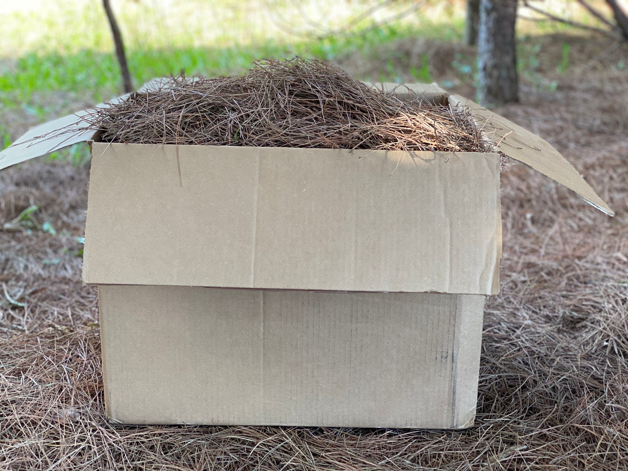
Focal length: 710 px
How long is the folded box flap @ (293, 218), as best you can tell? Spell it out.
Forty-eight centimetres.
